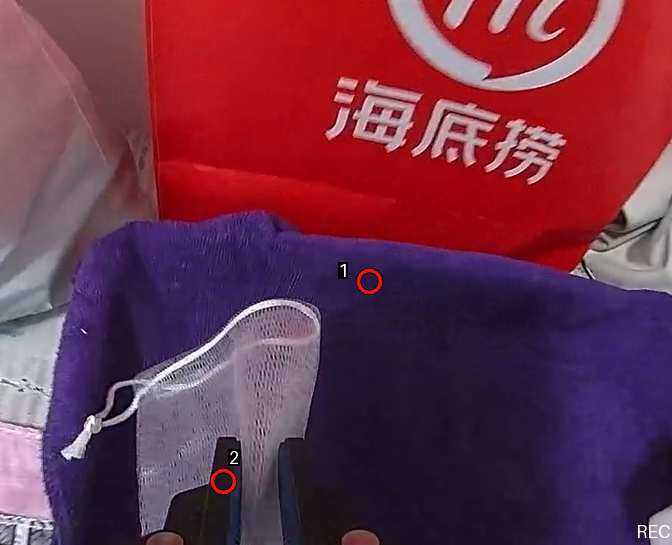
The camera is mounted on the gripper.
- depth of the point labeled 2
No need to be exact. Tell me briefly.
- Estimated at 9 centimeters.
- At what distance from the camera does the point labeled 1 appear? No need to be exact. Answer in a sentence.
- I'd say 20 centimeters.
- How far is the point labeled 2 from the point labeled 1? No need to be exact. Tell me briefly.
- approx 12 centimeters
